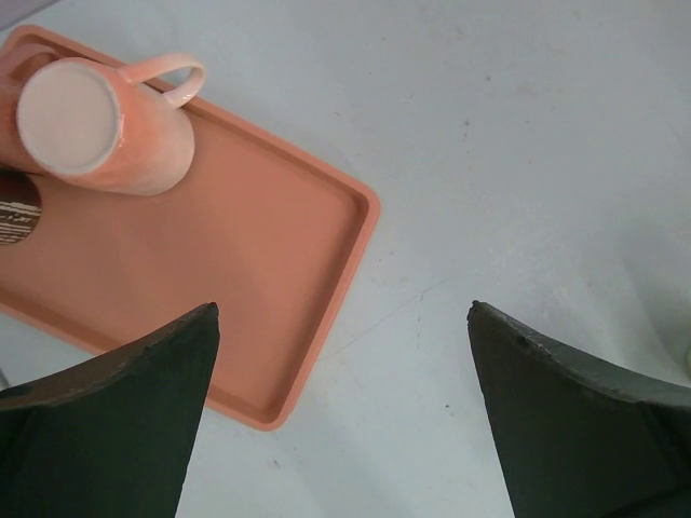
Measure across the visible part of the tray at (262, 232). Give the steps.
Physical span ≈ 28.2 cm
Edge pixels: (40, 177), (336, 313)
Apparent span = √((336 − 40)² + (313 − 177)²) = 326 px
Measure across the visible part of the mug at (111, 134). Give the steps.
Physical span ≈ 8.2 cm
Edge pixels: (111, 67), (111, 191)
Apparent span = 191 − 67 = 124 px
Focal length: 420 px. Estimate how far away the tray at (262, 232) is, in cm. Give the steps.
Distance from the camera = focal length × physical span ÷ apparent span = 420 × 28.2 ÷ 326 = 36.3 cm
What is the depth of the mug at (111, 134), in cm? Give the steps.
Distance from the camera = focal length × physical span ÷ apparent span = 420 × 8.2 ÷ 124 = 27.8 cm
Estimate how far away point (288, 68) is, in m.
0.384
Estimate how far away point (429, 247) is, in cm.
38.9
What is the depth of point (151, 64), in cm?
29.0
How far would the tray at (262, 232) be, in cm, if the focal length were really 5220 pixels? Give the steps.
Distance from the camera = focal length × physical span ÷ apparent span = 5220 × 28.2 ÷ 326 = 451.5 cm
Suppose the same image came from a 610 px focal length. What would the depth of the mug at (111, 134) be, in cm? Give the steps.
Distance from the camera = focal length × physical span ÷ apparent span = 610 × 8.2 ÷ 124 = 40.3 cm
